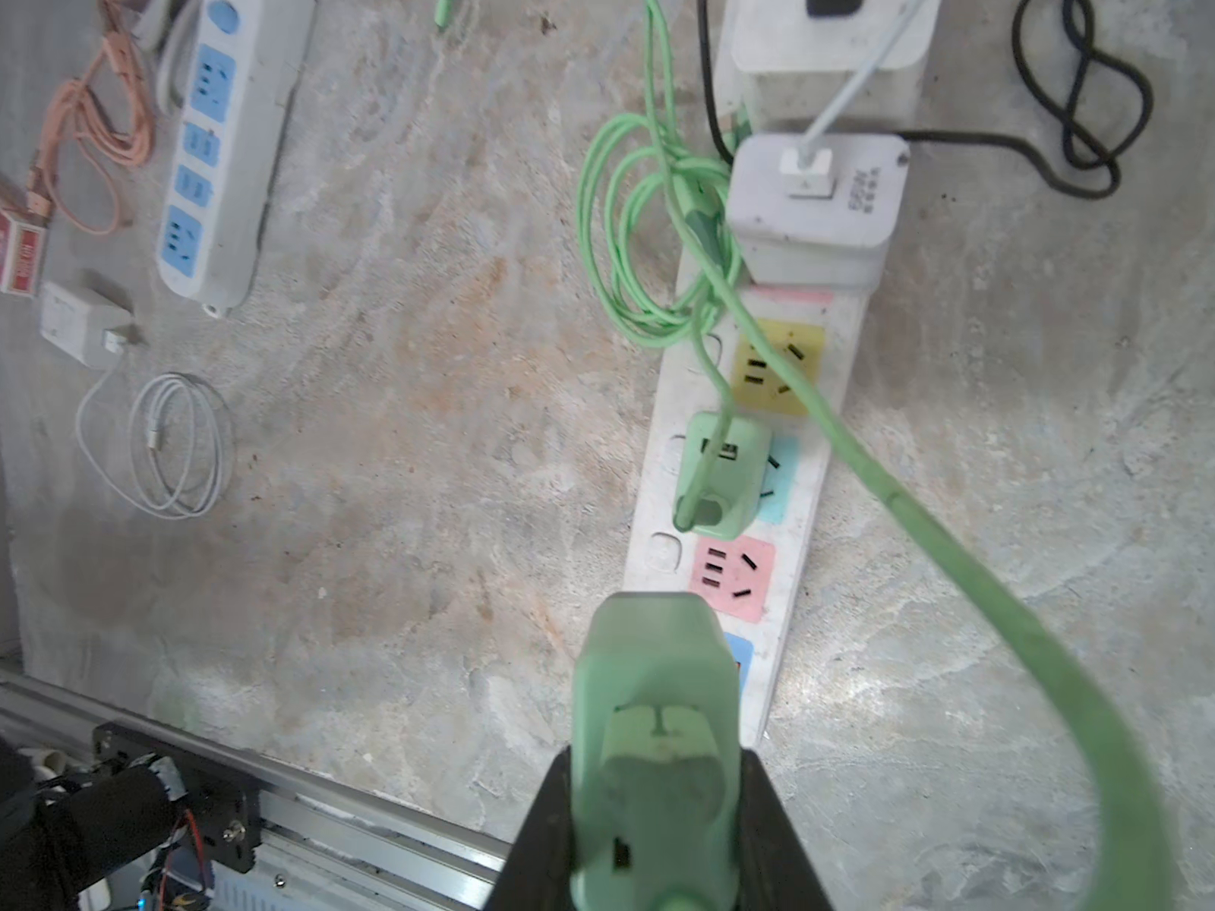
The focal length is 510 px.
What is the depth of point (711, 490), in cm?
17.9
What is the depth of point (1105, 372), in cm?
20.1
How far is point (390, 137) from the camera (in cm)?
30.8
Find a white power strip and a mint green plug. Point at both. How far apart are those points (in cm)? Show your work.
White power strip: at (252, 39), depth ~ 30.2 cm
Mint green plug: at (636, 805), depth ~ 6.4 cm
Gap across the image ~ 36.9 cm
Depth gap = 30.2 - 6.4 = 23.8 cm
Distance = sqrt(gap across the image**2 + depth gap**2) = sqrt(36.9**2 + 23.8**2) = 43.9 cm
